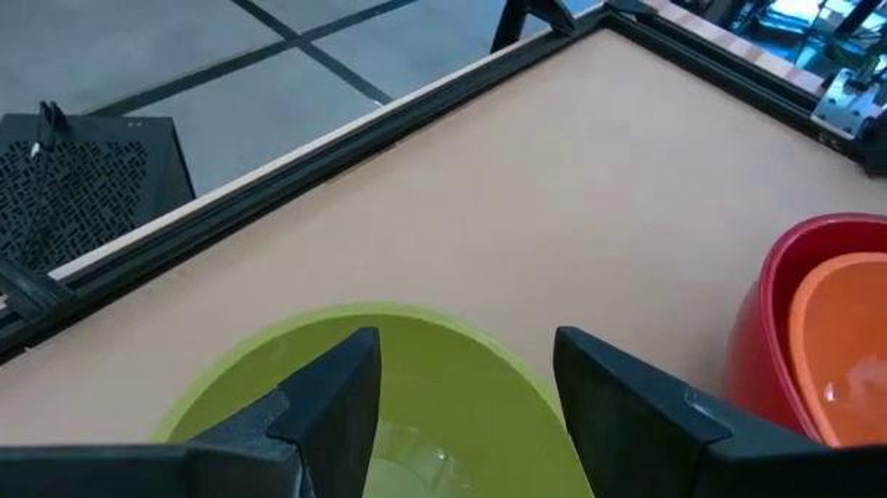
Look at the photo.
Check whether the lime green bowl at pixel (x=475, y=466) sits less than 13cm away from the jaw tips.
no

Check whether the largest magenta-red bowl at pixel (x=834, y=235) sits less than 80cm away from the jaw tips.
yes

Check whether the orange bowl at pixel (x=837, y=331) sits less than 60cm away from the jaw tips.
yes

